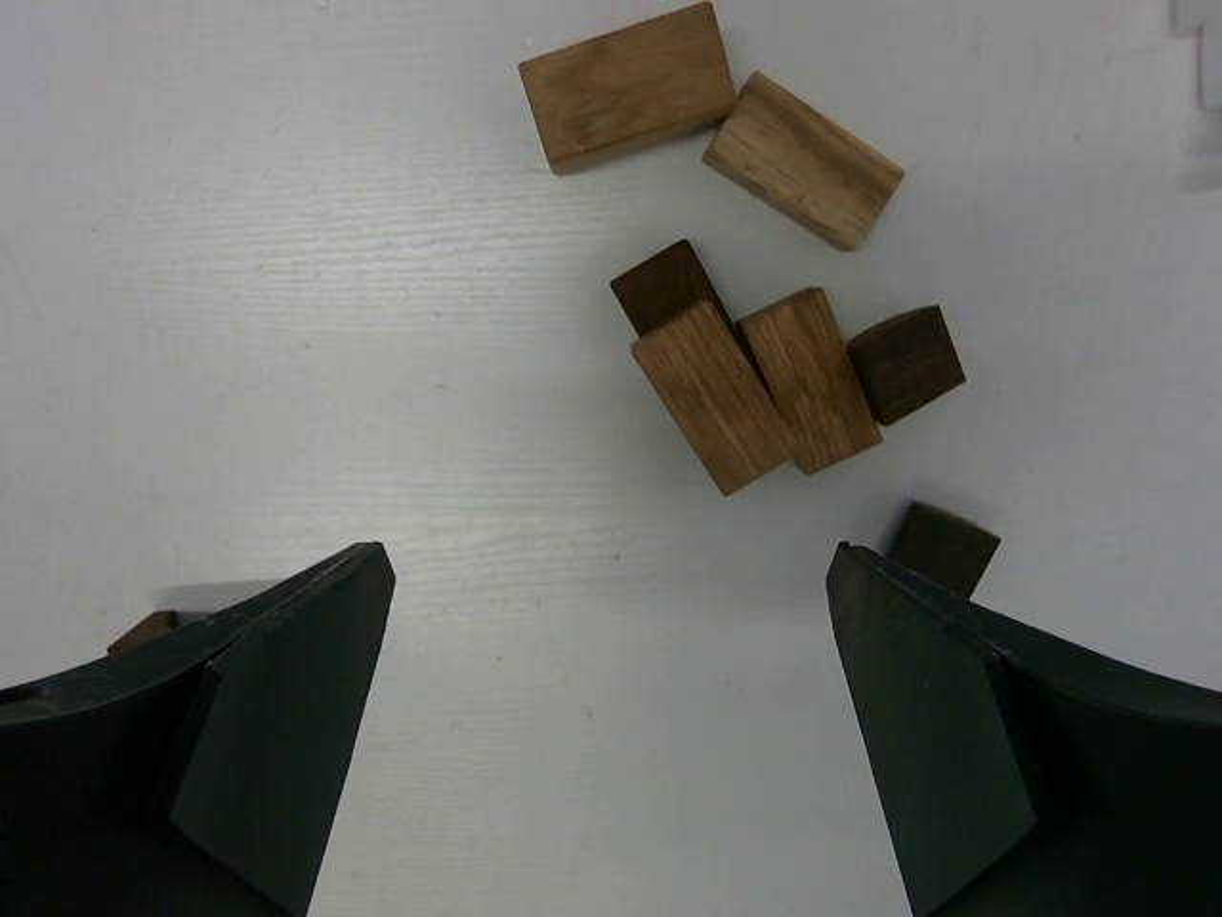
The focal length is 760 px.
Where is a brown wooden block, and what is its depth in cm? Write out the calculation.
Location: (795, 342)
Edge pixels: (780, 302), (843, 460)
Size in pixels = √((843 − 780)² + (460 − 302)²) = 170 px
True size ≈ 6.0 cm
Distance = focal length × true size ÷ size in pixels = 760 × 6.0 ÷ 170 = 26.8 cm
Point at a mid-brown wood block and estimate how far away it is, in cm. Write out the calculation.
Location: (778, 148)
Edge pixels: (731, 117), (881, 213)
Size in pixels = √((881 − 731)² + (213 − 117)²) = 178 px
True size ≈ 5.8 cm
Distance = focal length × true size ÷ size in pixels = 760 × 5.8 ÷ 178 = 24.8 cm
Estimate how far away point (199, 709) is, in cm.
8.3
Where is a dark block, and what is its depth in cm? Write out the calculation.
Location: (905, 362)
Edge pixels: (862, 383), (953, 346)
Size in pixels = √((953 − 862)² + (383 − 346)²) = 98 px
True size ≈ 3.4 cm
Distance = focal length × true size ÷ size in pixels = 760 × 3.4 ÷ 98 = 26.4 cm
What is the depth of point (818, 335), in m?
0.252
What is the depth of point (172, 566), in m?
0.284
